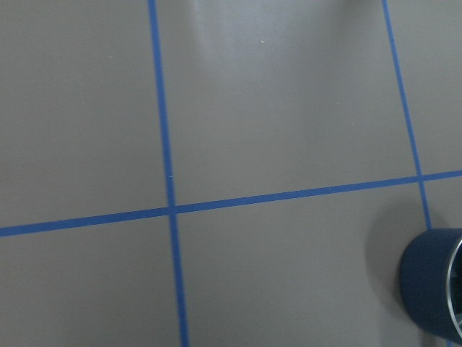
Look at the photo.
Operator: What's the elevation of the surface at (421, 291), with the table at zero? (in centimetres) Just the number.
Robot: 4
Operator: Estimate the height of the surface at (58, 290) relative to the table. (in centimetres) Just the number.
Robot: 0
